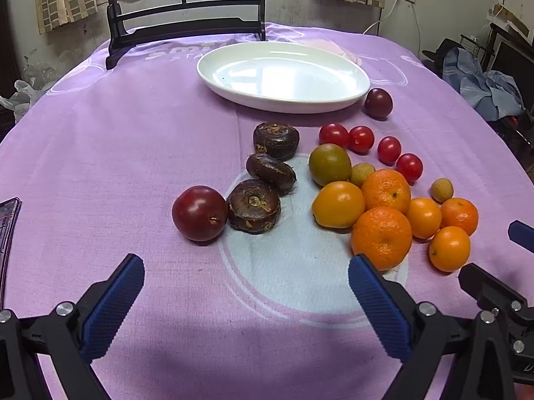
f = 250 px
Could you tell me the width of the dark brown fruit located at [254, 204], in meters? approx. 0.038 m
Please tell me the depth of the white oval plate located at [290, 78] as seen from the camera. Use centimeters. approx. 35.7 cm
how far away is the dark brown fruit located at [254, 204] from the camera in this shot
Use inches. approx. 7.2 in
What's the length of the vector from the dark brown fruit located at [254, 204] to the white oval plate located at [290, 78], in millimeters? approx. 258 mm
